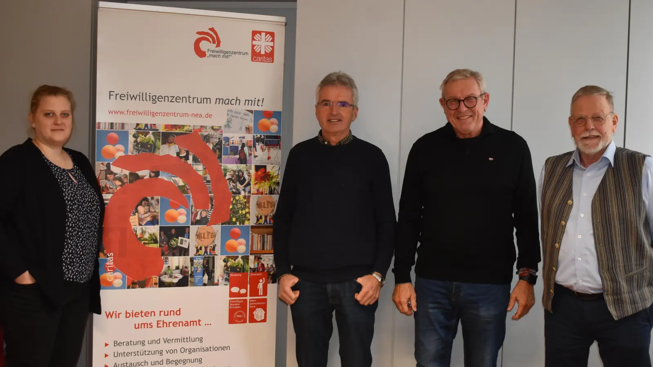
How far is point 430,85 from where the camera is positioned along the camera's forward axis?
2.52m

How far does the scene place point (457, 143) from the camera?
6.26ft

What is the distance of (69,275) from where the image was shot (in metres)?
1.90

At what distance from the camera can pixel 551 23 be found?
249 centimetres

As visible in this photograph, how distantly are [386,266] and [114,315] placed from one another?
1.57 meters

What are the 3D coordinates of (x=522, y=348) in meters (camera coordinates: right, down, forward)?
(1.17, 0.99, 2.52)

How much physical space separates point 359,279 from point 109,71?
1.80m

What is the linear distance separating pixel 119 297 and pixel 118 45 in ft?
4.69

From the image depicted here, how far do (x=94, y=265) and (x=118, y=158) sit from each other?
63 centimetres

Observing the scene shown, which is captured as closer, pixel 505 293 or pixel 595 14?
pixel 505 293

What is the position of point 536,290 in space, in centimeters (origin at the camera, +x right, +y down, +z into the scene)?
(126, 64, 252)

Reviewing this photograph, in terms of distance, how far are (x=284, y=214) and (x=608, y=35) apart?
7.11 ft

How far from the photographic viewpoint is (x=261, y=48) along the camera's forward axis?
8.23 ft

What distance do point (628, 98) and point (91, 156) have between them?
328 cm

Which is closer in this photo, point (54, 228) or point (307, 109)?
point (54, 228)

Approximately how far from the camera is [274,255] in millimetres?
2100

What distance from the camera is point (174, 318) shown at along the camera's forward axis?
8.00ft

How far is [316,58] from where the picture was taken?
8.27 ft

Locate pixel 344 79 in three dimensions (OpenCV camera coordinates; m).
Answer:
(0.09, -0.52, 2.10)

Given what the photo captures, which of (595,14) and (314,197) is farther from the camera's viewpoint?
(595,14)

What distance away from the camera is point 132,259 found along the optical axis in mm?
2393
